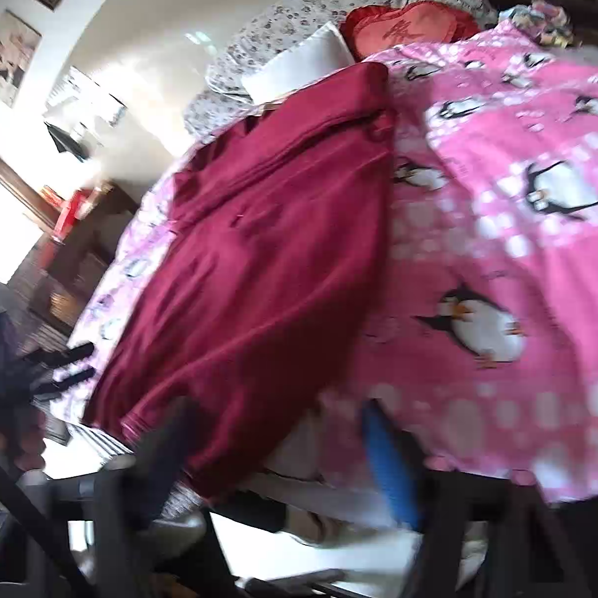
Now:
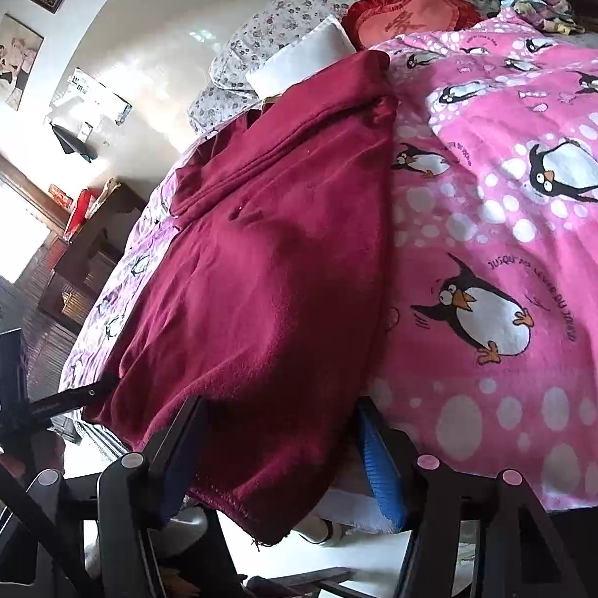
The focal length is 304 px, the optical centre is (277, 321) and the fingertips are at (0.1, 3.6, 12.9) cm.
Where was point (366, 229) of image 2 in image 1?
[366, 242]
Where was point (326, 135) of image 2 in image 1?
[327, 146]
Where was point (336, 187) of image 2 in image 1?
[336, 199]
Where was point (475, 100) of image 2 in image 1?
[473, 117]
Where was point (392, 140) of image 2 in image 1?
[392, 153]
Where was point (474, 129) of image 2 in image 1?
[472, 146]
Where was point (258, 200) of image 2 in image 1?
[258, 208]
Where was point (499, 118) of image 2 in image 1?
[496, 137]
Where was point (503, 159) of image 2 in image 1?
[499, 176]
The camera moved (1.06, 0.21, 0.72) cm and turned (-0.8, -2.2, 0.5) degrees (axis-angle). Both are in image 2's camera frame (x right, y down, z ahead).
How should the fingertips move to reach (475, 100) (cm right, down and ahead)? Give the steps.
In image 1: (473, 117)
Lens distortion: too large to triangulate
Depth by eye ≈ 14.9 cm
Right of the camera ≈ 15.3 cm
Down from the camera ≈ -17.1 cm
From the fingertips = (right, down, depth) - fingertips = (15.3, -17.1, 14.9) - (0.1, 3.6, 12.9) = (15.2, -20.7, 2.0) cm
If I closed now, would that point be between the fingertips? no
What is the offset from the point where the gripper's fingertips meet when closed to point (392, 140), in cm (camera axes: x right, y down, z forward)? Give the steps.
In image 1: (392, 153)
Lens distortion: too large to triangulate
Depth by eye ≈ 21.2 cm
Right of the camera ≈ 9.8 cm
Down from the camera ≈ -15.5 cm
From the fingertips = (right, down, depth) - fingertips = (9.8, -15.5, 21.2) - (0.1, 3.6, 12.9) = (9.7, -19.1, 8.3) cm
If I closed now, would that point be between the fingertips? no
